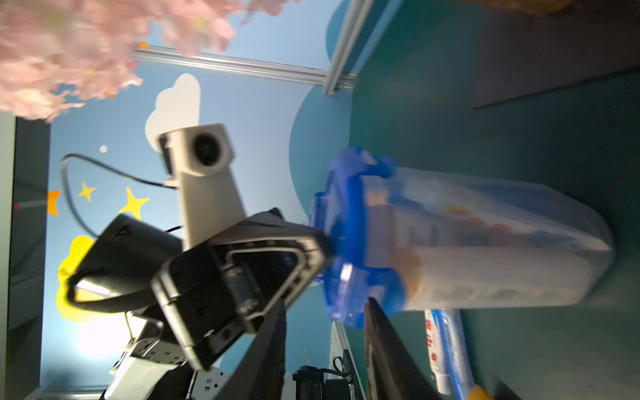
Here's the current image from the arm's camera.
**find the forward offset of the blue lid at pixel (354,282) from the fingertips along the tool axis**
Roughly 1.0 cm.

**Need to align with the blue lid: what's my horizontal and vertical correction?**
Right 1.5 cm and up 0.7 cm.

